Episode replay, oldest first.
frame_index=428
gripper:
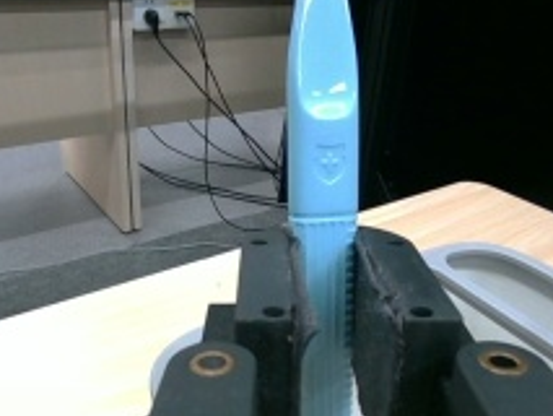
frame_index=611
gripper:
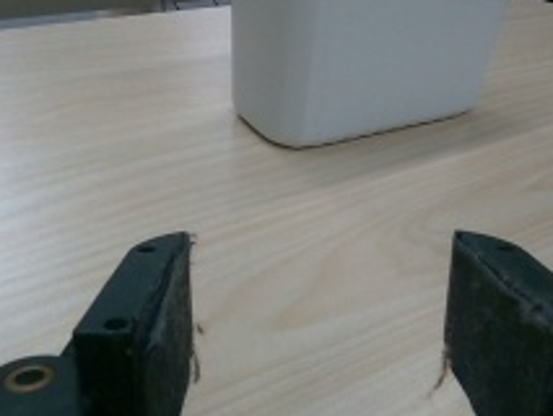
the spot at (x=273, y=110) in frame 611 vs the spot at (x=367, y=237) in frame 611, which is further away the spot at (x=273, y=110) in frame 611
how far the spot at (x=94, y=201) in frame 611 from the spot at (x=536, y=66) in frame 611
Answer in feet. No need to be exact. 1 foot
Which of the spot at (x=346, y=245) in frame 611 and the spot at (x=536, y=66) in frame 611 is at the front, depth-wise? the spot at (x=346, y=245) in frame 611
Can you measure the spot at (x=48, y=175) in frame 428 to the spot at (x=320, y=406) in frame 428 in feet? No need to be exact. 7 feet
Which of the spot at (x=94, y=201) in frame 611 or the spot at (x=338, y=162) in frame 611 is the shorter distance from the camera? the spot at (x=94, y=201) in frame 611
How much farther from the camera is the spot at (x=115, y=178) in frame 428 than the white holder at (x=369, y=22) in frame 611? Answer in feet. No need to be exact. 5 feet
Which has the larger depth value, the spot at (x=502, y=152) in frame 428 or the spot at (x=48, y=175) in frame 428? the spot at (x=48, y=175) in frame 428
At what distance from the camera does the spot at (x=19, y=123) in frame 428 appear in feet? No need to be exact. 5 feet
